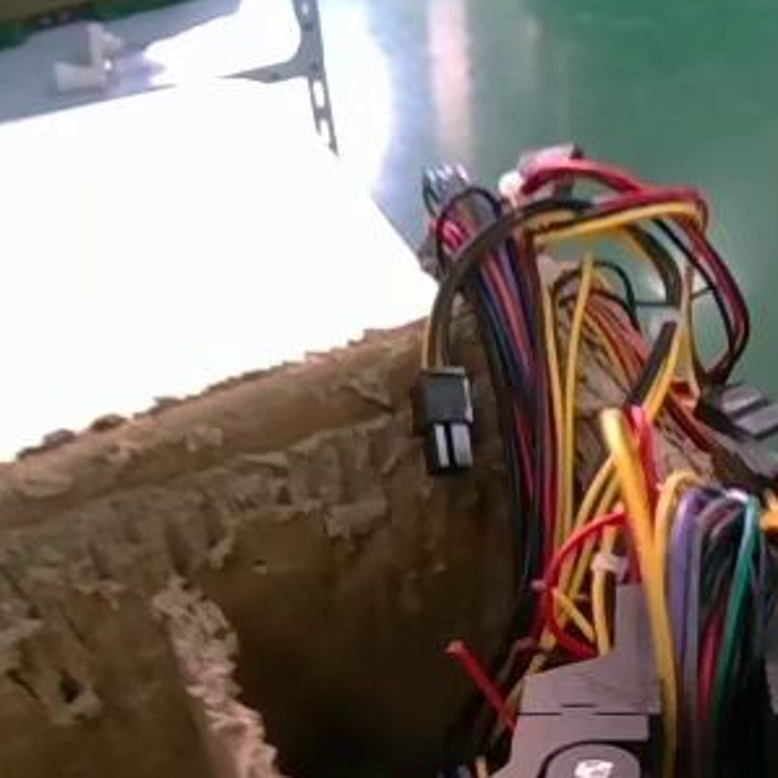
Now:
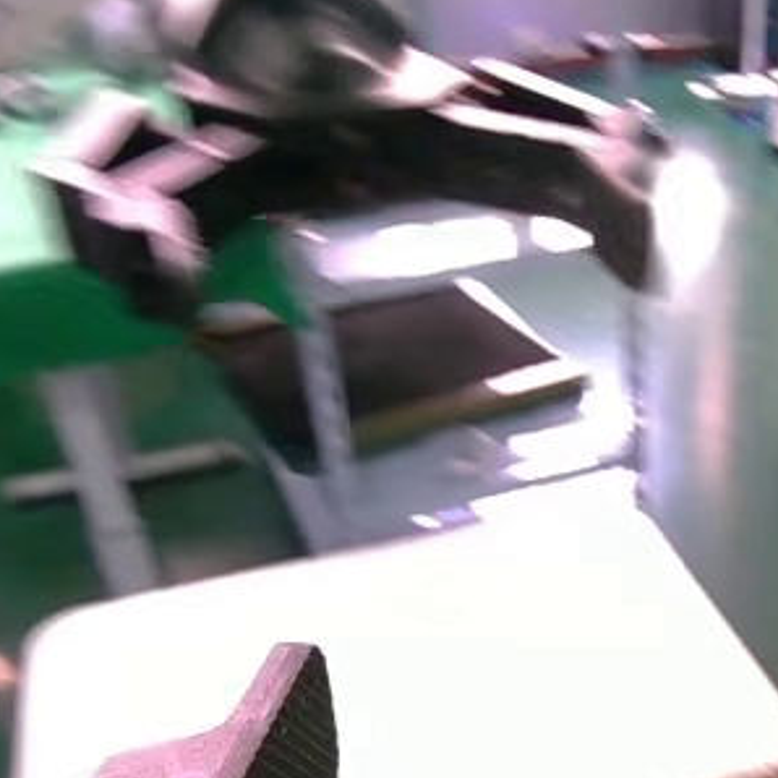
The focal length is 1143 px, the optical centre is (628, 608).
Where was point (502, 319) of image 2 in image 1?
out of view
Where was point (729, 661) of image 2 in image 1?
[397, 291]
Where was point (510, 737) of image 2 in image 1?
[70, 401]
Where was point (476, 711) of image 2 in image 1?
[20, 366]
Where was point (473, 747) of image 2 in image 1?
[13, 417]
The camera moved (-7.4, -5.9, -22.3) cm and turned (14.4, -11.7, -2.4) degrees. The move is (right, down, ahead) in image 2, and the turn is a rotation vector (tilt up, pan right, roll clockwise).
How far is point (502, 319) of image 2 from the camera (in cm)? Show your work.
In image 1: out of view, so can't triangulate
Depth ≈ 196.9 cm
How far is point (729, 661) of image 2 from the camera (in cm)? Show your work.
In image 1: (397, 291)
Lens distortion: small
With the camera's turn undone = (397, 291) rotated by (-14.4, 11.7, 2.4) degrees = (645, 586)
Disparity in x = 645 − 729 = -84 px
Pixels from centre = 645 − 628 = 17 px
Depth = (focal length × move right − pixels from centre × move ahead) ÷ disparity = (1143 × (-7.4) − 17 × (-22.3)) ÷ (-84) = (-8458.2 − (-379.1)) ÷ (-84) = -8079.1 ÷ (-84) = 96.2 cm
